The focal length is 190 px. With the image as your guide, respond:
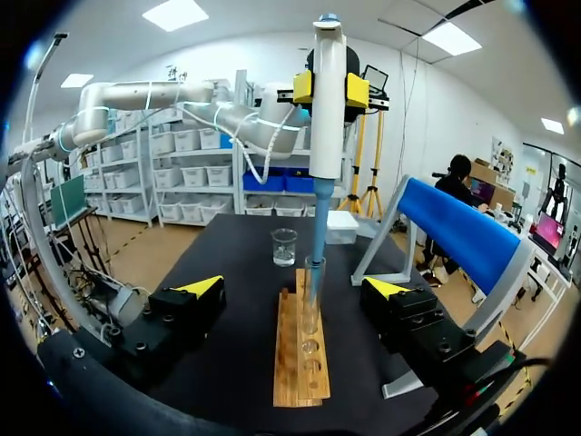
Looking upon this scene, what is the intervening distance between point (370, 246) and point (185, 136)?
6.890 ft

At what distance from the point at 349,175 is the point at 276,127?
1968mm

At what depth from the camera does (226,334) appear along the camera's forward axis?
11.07 inches

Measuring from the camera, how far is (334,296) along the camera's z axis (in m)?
0.388

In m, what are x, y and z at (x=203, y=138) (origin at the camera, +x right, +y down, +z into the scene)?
(-0.975, -0.798, 1.794)

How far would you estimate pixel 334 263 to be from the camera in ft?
1.649

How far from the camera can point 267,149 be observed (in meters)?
0.391

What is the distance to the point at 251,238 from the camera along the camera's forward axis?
2.011ft

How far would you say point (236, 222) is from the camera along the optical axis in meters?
0.724

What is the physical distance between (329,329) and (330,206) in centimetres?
213.3

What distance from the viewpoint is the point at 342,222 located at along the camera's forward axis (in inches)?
23.60

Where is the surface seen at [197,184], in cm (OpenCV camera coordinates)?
(-110.5, -31.7, 197.7)

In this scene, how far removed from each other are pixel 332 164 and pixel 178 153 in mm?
2189

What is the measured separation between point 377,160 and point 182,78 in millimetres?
2815

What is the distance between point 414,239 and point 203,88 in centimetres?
76.0

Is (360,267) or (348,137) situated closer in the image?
(360,267)

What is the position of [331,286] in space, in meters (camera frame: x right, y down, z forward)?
(0.088, 0.173, 0.421)

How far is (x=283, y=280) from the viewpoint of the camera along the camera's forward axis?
438mm

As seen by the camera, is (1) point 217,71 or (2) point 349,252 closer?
(2) point 349,252

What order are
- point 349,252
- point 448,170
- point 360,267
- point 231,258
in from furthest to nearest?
point 448,170
point 349,252
point 231,258
point 360,267

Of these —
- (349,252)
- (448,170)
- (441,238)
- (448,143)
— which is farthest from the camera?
(448,143)

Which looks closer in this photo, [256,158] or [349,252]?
[349,252]

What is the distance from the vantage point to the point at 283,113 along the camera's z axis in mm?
358
